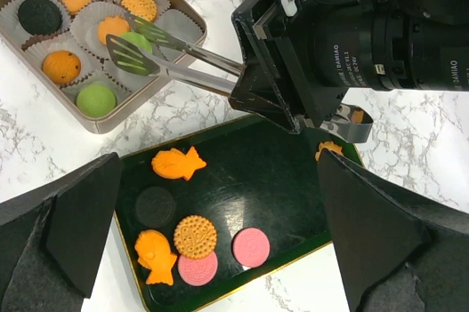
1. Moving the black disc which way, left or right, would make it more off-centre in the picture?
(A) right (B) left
(B) left
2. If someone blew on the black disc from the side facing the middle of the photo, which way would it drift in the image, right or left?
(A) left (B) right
(A) left
